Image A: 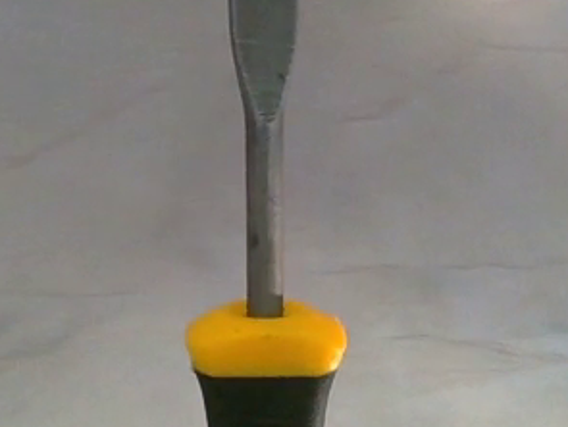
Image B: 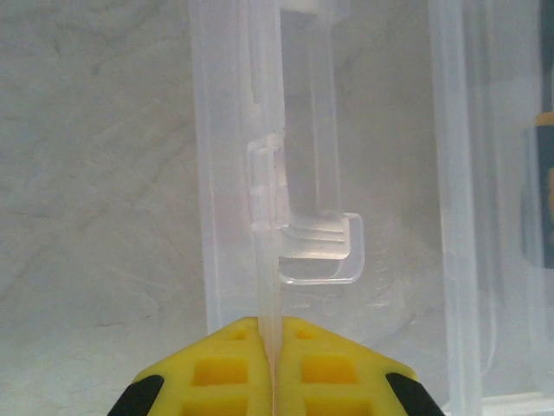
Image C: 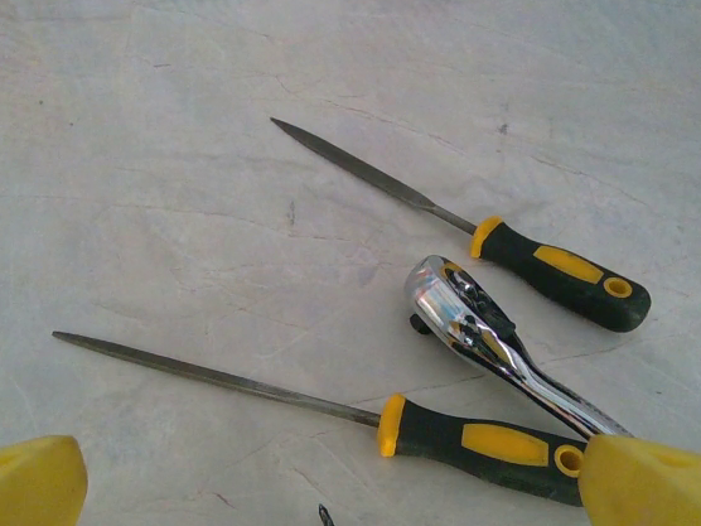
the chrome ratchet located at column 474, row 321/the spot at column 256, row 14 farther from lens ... the spot at column 256, row 14
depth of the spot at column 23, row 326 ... 163 millimeters
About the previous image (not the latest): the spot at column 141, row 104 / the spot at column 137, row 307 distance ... 159 millimeters
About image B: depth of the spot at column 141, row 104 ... 265 millimeters
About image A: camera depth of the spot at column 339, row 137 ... 255 millimeters
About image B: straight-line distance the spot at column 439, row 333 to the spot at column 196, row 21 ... 289 millimeters
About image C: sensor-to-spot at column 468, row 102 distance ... 252 millimeters
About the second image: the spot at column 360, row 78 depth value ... 240 millimeters
